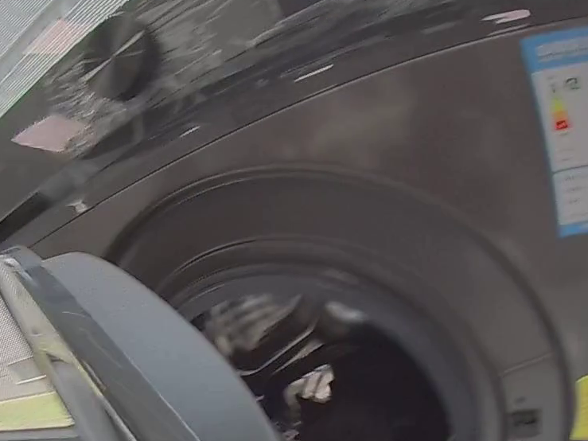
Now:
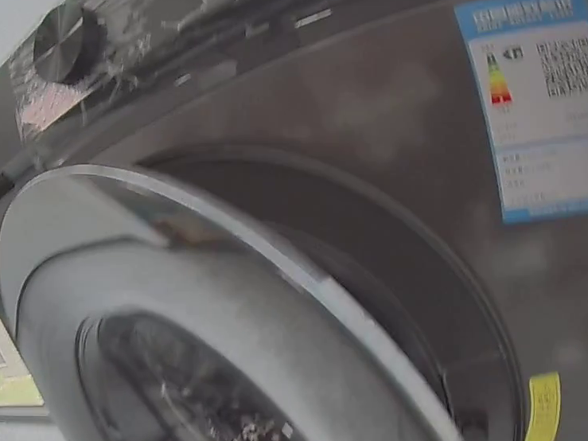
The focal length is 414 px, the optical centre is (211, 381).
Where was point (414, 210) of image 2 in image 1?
[479, 226]
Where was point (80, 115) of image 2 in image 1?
[134, 132]
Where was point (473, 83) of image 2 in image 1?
[536, 110]
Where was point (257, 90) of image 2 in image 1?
[329, 110]
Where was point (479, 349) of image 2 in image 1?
[533, 353]
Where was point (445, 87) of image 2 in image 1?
[510, 114]
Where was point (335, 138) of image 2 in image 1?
[406, 158]
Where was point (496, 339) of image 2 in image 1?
[550, 343]
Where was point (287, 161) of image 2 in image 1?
[357, 179]
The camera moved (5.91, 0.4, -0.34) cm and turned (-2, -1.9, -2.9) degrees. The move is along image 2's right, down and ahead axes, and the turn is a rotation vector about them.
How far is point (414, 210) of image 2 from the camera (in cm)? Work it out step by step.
Same point in image 1: (479, 226)
Lens distortion: too large to triangulate
Depth ≈ 21.1 cm
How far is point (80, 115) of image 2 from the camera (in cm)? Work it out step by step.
Same point in image 1: (134, 132)
Lens distortion: too large to triangulate
Depth ≈ 26.7 cm
